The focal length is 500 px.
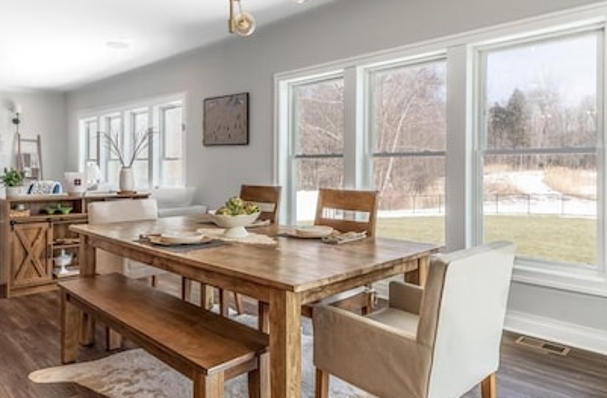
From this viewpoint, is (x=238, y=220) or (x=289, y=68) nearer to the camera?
(x=238, y=220)

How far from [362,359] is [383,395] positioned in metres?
0.14

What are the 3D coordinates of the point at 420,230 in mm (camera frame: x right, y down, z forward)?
(918, 244, 4005)

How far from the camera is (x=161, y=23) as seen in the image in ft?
15.9

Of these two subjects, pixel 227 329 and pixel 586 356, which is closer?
pixel 227 329

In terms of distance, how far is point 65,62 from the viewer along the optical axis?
655cm

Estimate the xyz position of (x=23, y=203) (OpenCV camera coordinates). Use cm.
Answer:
(-247, 3, 442)

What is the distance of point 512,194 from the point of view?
137 inches

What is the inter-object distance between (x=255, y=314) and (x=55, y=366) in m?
1.40

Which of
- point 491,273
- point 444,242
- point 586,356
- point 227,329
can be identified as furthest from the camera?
point 444,242

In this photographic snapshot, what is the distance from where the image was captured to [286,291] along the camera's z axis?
1.81 m

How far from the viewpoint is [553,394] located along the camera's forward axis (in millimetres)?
2619

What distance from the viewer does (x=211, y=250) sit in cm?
232

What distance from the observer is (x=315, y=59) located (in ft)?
14.8

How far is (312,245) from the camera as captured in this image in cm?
249

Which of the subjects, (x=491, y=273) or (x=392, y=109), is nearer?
(x=491, y=273)

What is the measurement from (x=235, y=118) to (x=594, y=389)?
3947 mm

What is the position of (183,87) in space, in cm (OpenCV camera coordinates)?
(-148, -139, 613)

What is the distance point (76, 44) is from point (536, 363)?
546cm

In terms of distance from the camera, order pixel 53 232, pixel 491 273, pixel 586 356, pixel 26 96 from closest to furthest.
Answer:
pixel 491 273 < pixel 586 356 < pixel 53 232 < pixel 26 96

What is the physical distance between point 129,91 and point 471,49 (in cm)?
529

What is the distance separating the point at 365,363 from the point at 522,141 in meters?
2.18

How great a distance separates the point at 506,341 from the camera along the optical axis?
3.28 metres
